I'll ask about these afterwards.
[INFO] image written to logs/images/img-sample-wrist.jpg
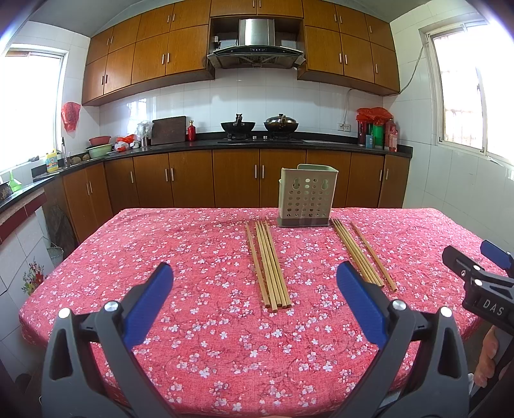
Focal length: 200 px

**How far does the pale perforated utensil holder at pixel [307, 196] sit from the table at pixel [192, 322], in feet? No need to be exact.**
1

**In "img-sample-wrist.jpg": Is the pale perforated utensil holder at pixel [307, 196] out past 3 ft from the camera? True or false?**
false

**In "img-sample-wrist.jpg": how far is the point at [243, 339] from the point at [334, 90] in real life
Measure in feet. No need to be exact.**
8

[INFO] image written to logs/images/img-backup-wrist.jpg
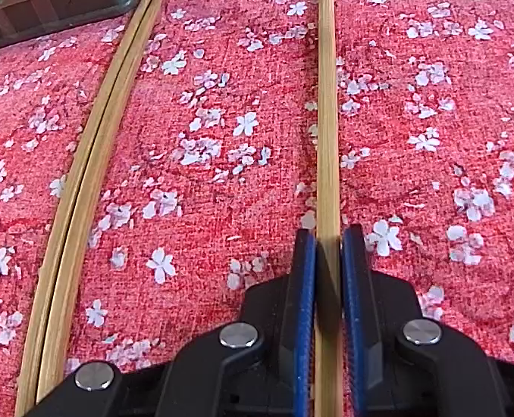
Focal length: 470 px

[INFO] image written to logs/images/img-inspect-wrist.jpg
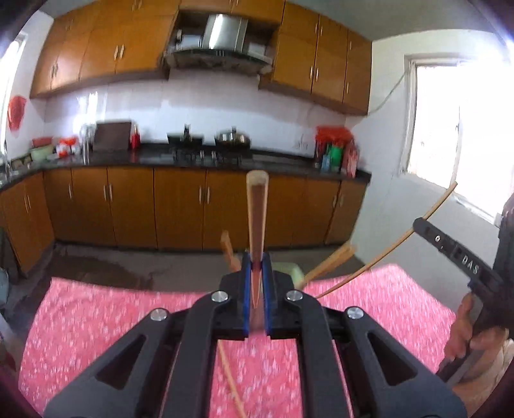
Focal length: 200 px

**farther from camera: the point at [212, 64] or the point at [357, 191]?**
point at [357, 191]

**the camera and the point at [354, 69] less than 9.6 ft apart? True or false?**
true

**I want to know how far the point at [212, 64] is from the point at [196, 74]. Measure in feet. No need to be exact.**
1

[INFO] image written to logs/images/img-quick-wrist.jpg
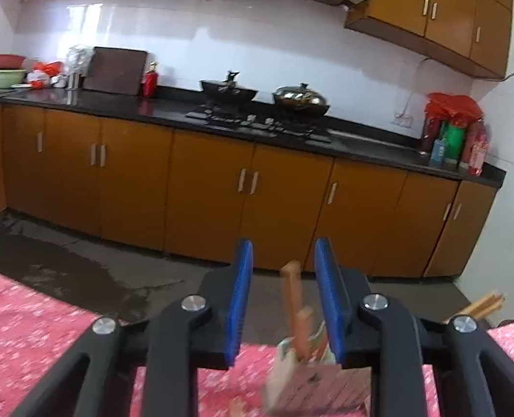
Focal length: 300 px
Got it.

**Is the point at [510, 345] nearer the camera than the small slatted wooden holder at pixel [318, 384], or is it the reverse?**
small slatted wooden holder at pixel [318, 384]

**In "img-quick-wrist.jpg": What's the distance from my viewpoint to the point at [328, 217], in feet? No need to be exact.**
5

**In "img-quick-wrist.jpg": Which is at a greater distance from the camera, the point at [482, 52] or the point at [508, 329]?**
point at [482, 52]

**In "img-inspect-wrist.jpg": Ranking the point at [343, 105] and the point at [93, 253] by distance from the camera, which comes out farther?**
point at [343, 105]

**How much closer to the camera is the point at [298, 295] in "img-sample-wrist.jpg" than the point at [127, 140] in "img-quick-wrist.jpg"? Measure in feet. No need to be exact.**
3

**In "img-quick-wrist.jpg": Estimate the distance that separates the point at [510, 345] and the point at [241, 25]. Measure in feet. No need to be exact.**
6

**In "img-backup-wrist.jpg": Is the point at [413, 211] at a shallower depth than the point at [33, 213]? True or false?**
true

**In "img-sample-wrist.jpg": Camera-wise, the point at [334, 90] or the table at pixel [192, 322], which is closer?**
table at pixel [192, 322]

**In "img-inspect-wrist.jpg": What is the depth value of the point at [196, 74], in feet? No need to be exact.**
5

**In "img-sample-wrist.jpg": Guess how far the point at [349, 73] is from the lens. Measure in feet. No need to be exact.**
5

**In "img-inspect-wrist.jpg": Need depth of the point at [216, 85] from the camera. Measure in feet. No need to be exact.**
5

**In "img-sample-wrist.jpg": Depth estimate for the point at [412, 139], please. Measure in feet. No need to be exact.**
5

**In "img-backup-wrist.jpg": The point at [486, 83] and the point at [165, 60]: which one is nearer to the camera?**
point at [486, 83]

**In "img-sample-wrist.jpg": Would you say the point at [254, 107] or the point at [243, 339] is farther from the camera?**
point at [254, 107]

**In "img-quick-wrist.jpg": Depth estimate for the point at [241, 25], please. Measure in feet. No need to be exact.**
5

